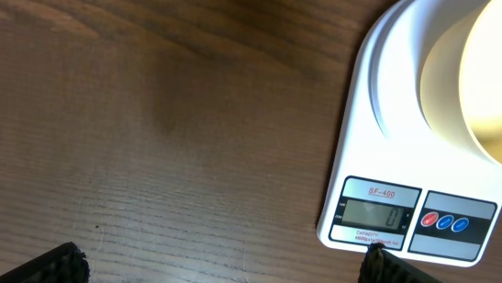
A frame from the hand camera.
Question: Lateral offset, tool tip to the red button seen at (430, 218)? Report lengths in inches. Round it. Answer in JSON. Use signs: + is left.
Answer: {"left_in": -7}

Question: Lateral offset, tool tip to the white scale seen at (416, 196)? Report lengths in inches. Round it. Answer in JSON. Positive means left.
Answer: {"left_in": -6}

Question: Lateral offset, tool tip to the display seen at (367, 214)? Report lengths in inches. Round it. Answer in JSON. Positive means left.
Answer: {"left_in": -4}

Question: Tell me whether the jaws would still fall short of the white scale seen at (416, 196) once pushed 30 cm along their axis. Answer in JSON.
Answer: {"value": false}

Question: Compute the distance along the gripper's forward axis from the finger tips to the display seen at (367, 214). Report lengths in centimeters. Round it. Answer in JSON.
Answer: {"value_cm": 12}

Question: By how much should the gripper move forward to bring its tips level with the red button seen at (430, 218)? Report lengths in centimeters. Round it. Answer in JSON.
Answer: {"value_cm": 13}

